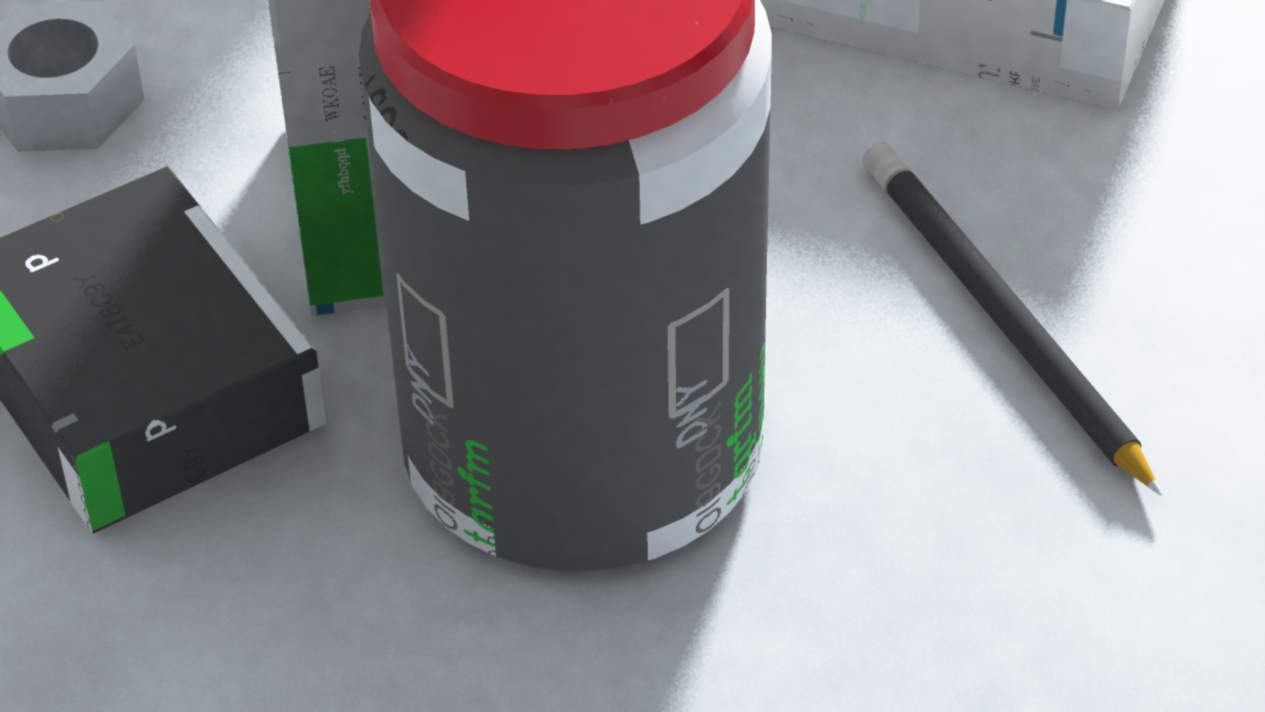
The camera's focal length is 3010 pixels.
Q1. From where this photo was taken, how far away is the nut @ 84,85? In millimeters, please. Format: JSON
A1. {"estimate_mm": 811}

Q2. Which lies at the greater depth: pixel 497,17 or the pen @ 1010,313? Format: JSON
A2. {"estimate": "pen @ 1010,313"}

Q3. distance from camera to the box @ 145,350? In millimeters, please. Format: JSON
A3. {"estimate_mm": 732}

